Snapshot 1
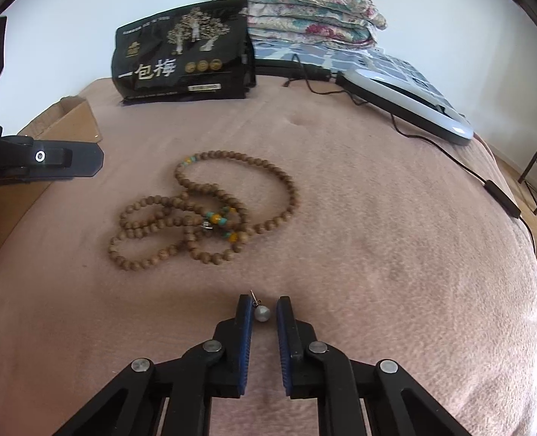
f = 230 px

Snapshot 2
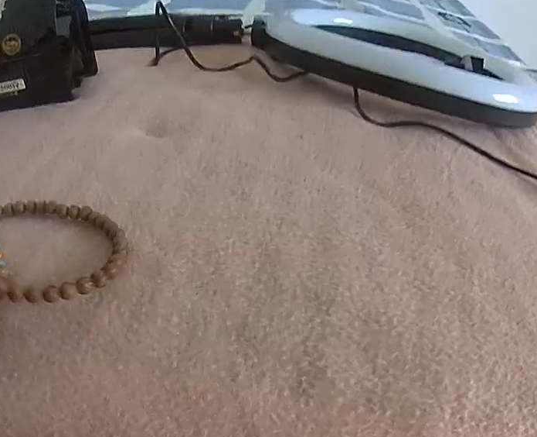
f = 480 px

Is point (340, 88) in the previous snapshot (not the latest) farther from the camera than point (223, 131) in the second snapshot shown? yes
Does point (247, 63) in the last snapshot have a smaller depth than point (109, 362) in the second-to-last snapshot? no
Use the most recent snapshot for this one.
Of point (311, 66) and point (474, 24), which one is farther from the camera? point (474, 24)
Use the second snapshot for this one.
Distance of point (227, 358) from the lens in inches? 6.1 in
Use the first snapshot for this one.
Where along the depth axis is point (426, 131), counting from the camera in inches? 10.6 in
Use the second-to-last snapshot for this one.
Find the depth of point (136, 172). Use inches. 7.4 in
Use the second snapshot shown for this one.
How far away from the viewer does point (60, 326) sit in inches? 6.3 in
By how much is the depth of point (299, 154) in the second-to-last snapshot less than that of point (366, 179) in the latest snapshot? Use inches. 2.0 in
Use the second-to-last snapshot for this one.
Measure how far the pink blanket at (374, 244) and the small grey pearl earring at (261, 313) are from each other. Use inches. 3.4 in
